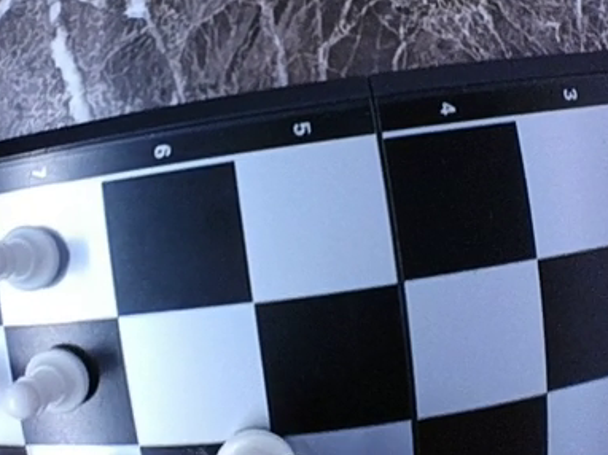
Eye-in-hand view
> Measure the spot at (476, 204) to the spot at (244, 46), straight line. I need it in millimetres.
70 millimetres
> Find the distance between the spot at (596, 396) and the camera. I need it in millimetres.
116 millimetres
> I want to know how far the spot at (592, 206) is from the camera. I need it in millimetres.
117 millimetres
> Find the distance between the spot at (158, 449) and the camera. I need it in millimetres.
118 millimetres
